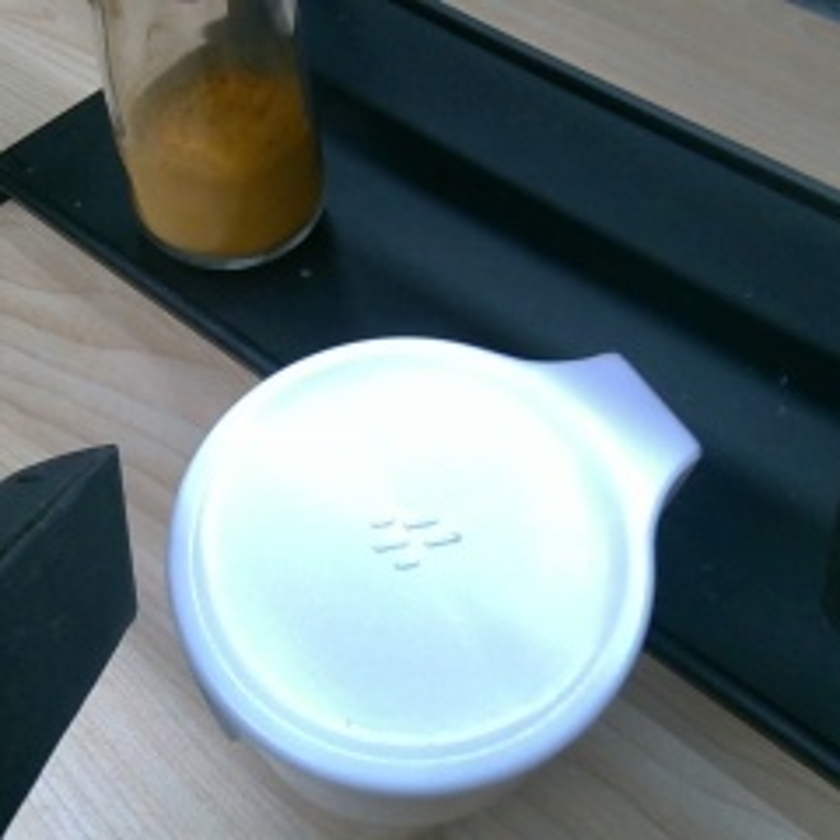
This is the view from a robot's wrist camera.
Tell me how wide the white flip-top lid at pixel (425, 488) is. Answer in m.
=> 0.057
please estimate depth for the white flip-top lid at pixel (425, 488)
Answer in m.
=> 0.095
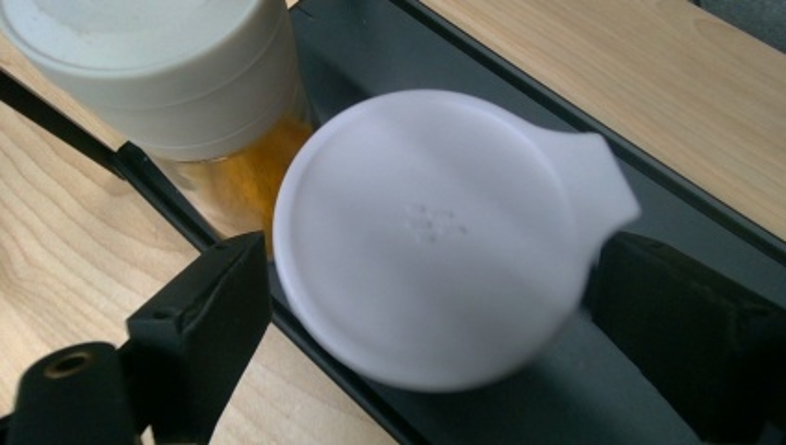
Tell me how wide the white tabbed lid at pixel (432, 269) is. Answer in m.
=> 0.056
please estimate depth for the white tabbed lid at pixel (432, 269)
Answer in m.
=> 0.074
